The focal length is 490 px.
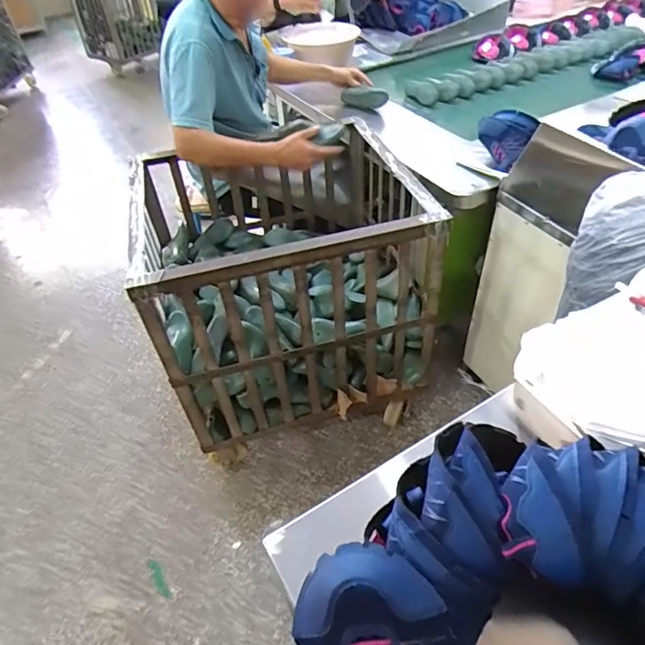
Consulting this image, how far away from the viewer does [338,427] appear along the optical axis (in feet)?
5.188

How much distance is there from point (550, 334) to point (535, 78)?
5.252ft

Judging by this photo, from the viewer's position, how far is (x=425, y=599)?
1.456 feet

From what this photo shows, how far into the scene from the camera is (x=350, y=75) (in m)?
1.617

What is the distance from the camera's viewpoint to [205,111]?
1.203m

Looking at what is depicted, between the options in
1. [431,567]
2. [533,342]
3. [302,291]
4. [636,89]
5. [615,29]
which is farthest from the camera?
[615,29]

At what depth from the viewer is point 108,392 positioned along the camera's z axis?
172.9 centimetres

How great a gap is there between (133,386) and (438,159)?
1.288 m

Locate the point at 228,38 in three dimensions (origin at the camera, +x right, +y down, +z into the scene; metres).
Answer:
(-0.238, -0.719, 1.228)

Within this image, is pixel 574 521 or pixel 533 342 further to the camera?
pixel 533 342

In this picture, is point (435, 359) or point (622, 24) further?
point (622, 24)

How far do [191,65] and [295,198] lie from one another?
0.496m

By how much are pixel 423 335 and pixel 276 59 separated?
3.164 feet

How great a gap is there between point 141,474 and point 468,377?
1123mm

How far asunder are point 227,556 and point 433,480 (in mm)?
1002

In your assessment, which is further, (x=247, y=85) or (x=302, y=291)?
(x=247, y=85)

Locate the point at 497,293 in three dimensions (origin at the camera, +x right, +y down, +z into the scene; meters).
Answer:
(0.501, -0.083, 1.388)

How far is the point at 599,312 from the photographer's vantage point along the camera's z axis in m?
0.704

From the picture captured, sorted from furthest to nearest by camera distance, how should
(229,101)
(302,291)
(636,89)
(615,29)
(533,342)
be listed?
1. (615,29)
2. (636,89)
3. (229,101)
4. (302,291)
5. (533,342)

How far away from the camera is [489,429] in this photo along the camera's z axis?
0.556 m

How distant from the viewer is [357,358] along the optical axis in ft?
4.318

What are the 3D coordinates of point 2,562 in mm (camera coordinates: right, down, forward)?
(-889, 666, 1347)

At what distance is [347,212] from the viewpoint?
1.679 meters
